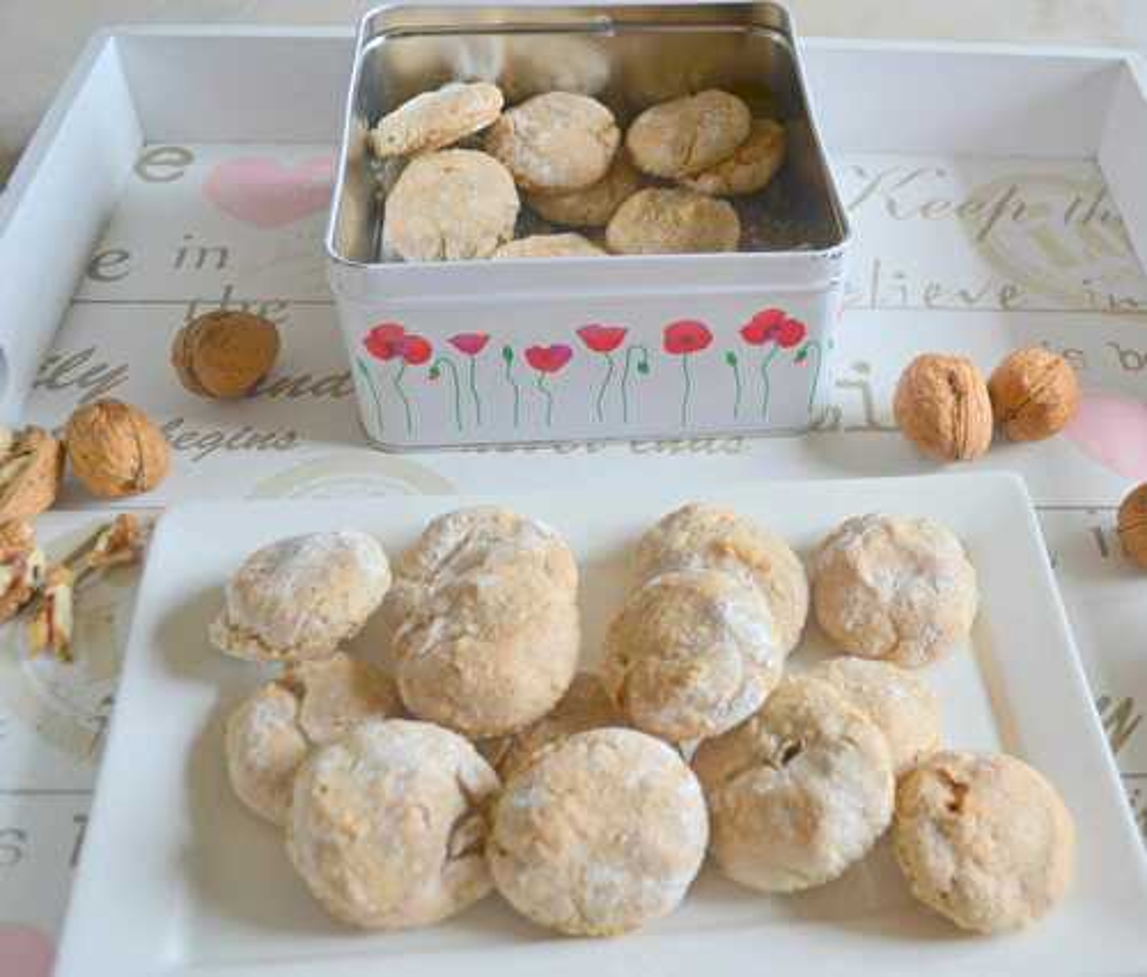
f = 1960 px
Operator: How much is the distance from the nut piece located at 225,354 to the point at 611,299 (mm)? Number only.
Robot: 144
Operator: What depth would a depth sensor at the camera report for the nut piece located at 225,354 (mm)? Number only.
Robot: 698
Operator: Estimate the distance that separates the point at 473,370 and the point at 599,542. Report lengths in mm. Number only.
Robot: 79
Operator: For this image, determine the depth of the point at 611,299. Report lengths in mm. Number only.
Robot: 655
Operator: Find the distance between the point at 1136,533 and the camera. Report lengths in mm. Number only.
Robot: 653
